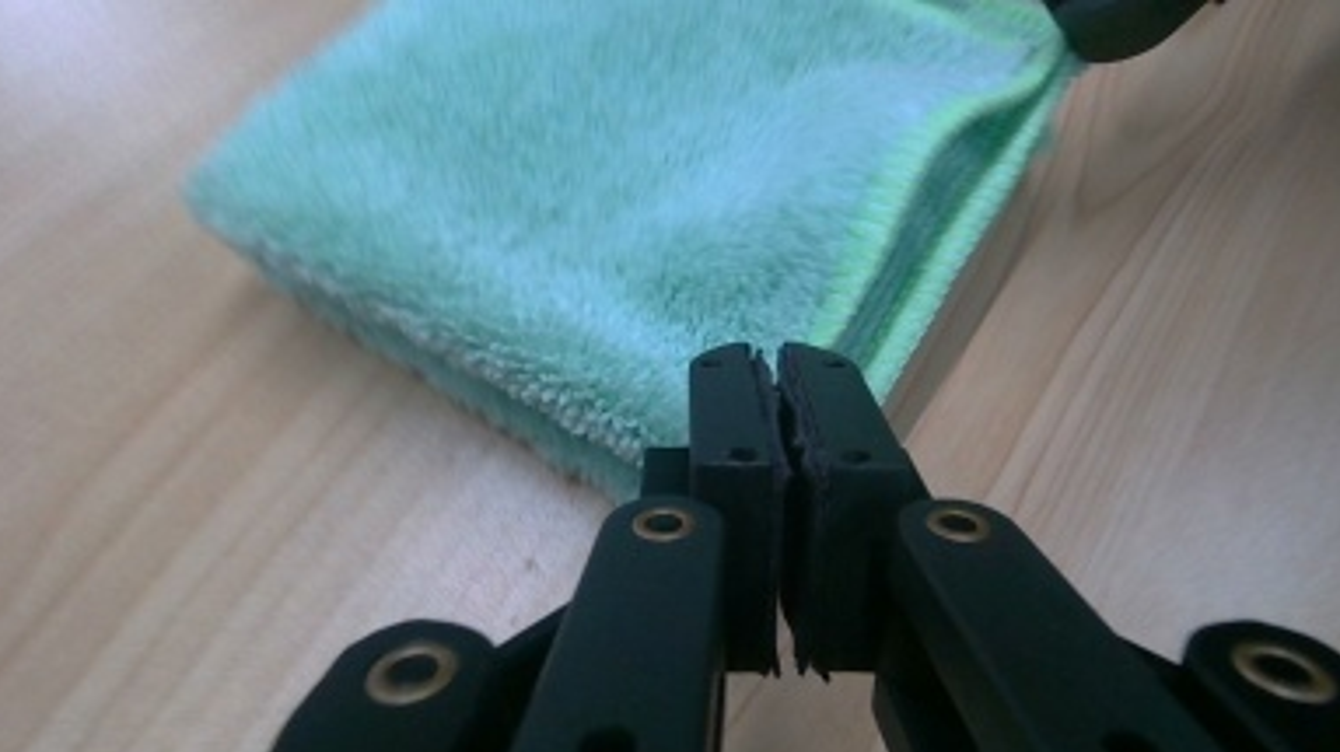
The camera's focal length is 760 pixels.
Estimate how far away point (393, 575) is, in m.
0.133
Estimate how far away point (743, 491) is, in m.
0.081
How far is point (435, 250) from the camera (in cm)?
12.3
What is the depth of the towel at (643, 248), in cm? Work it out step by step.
Real span ≈ 13.3 cm
Edge pixels: (232, 248), (970, 248)
Apparent span = 970 - 232 = 738 px
Distance from the camera = focal length * real span / apparent span = 760 * 13.3 / 738 = 13.7 cm
